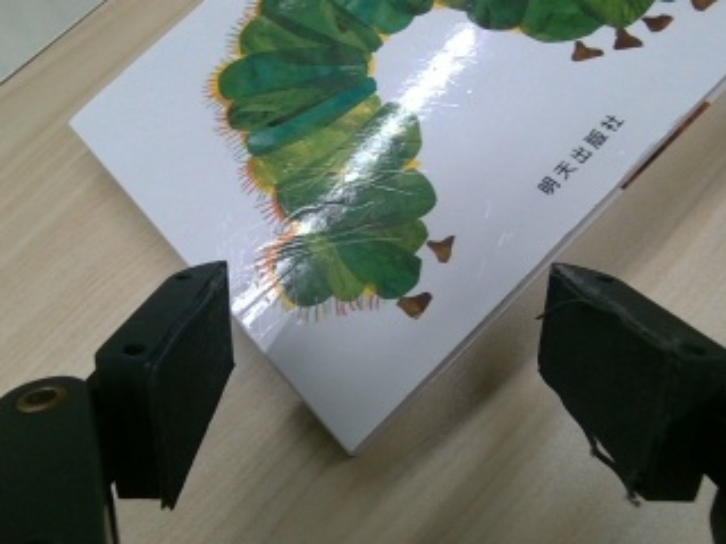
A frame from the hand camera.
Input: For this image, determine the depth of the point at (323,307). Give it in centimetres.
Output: Approximately 11.7 cm.
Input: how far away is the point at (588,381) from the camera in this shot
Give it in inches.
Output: Maybe 3.3 in.
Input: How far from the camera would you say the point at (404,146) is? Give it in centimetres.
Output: That's 12.9 cm.
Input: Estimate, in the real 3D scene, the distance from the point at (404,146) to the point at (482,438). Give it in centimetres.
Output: My estimate is 7.5 cm.
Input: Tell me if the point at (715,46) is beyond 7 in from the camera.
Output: No.
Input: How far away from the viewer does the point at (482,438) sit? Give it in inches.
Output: That's 4.6 in.
